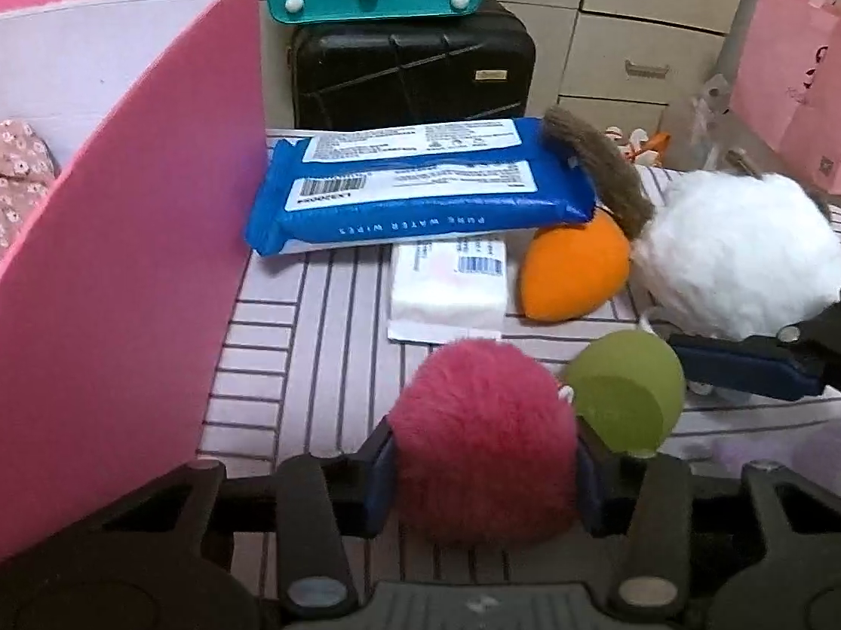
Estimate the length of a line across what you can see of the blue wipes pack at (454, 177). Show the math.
Physical span ~ 12.2 cm
Endpoints: (256, 198), (580, 165)
Span in the image = sqrt((580 - 256)**2 + (198 - 165)**2) = 326 px
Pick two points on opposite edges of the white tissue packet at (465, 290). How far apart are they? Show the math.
Physical span ~ 4.1 cm
Endpoints: (389, 297), (510, 287)
Span in the image = sqrt((510 - 389)**2 + (297 - 287)**2) = 121 px
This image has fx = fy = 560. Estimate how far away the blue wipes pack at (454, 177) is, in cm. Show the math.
Distance = focal length * physical span / span in the image = 560 * 12.2 / 326 = 21.0 cm
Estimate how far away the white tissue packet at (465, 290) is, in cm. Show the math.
Distance = focal length * physical span / span in the image = 560 * 4.1 / 121 = 19.0 cm
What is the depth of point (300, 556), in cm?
6.7
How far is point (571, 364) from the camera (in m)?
0.168
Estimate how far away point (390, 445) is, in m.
0.130
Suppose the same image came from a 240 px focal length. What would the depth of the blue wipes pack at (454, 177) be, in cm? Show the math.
Distance = focal length * physical span / span in the image = 240 * 12.2 / 326 = 9.0 cm
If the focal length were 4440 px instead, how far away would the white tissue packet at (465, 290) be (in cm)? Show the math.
Distance = focal length * physical span / span in the image = 4440 * 4.1 / 121 = 150.4 cm
